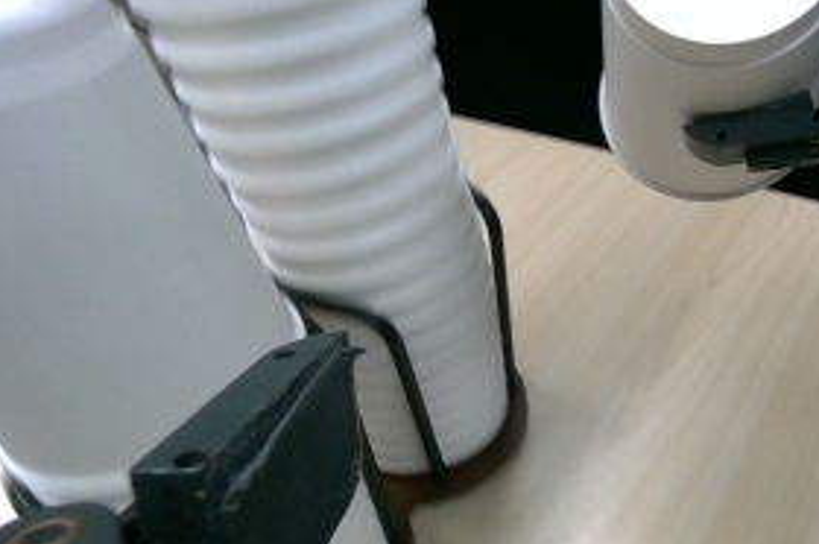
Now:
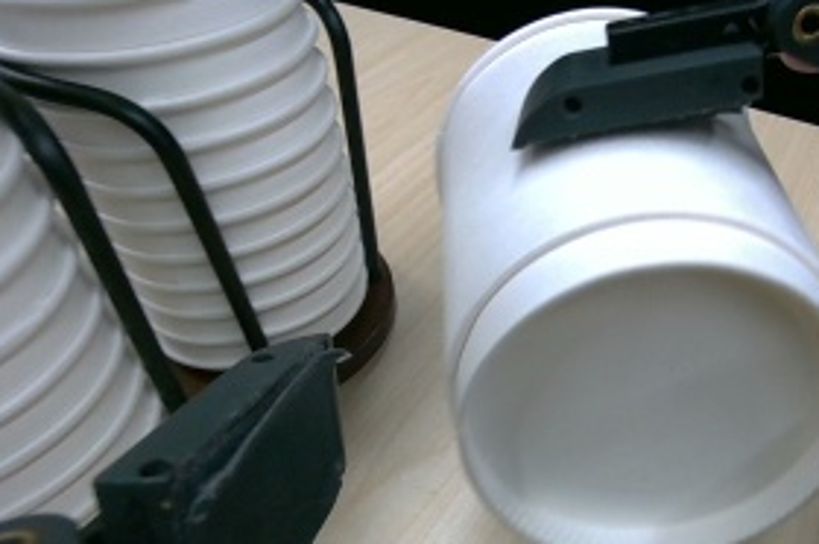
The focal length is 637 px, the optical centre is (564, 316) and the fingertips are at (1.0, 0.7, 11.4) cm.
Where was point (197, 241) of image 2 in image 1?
[402, 392]
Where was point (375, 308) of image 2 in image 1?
[514, 420]
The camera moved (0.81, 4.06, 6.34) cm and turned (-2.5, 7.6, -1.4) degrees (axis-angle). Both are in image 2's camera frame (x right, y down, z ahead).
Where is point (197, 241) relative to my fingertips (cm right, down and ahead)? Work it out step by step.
In image 1: (402, 392)
Lens distortion: small
Without the rotation = (402, 392) rotated by (2.5, -7.6, 1.4) degrees = (308, 361)
Disparity in y = 361 - 241 = 120 px
Pixels from centre = 361 - 316 = 45 px
Depth = (focal length * move down - pixels from centre * move ahead) / disparity = (637 * 4.06 - 45 * 6.34) / 120 = (2586.22 - 285.3) / 120 = 2300.92 / 120 = 19.2 cm
Right of the camera = (x - centre x) * depth / focal length = (197 - 564) * 19.2 / 637 = -11.1 cm
Down from the camera = (y - centre y) * depth / focal length = (241 - 316) * 19.2 / 637 = -2.3 cm
From the fingertips = (right, down, depth) - fingertips = (-11.1, -2.3, 19.2) - (1.0, 0.7, 11.4) = (-12.1, -3.0, 7.8) cm
Between the fingers? no
